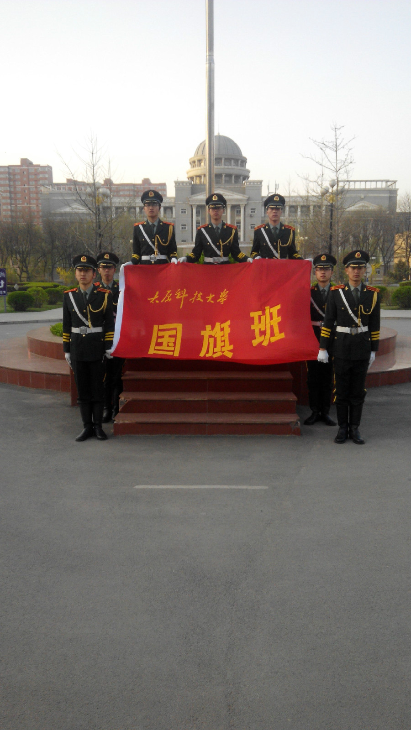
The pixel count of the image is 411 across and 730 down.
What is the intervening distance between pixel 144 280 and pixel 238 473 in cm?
280

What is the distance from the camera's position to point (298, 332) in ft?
20.1

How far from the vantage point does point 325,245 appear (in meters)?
27.9

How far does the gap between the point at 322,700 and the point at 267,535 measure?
4.66 feet

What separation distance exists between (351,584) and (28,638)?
178 cm

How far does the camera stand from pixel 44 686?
91.8 inches

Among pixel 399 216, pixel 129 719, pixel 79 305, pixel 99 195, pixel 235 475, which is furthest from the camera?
pixel 399 216

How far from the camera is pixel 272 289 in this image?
6.29m

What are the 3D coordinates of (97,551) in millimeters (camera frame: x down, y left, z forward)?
(1216, 702, 3455)

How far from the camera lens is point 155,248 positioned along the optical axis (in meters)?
7.04

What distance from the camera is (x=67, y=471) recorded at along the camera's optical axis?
190 inches

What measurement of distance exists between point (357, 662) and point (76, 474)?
299cm

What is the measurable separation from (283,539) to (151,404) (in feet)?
8.94

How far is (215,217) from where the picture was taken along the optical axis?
21.5ft

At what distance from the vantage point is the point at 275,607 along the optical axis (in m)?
2.87

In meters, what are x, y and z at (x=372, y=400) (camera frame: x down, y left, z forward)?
(0.50, -2.33, 7.42)

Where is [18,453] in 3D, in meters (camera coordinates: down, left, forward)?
(0.89, 1.88, 5.36)

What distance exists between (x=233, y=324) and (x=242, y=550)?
3236mm

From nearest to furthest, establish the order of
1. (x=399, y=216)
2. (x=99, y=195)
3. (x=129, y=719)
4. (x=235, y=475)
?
1. (x=129, y=719)
2. (x=235, y=475)
3. (x=99, y=195)
4. (x=399, y=216)

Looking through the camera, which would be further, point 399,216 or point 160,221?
point 399,216

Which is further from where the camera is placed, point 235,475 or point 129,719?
point 235,475

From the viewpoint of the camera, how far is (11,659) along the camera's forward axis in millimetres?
2490
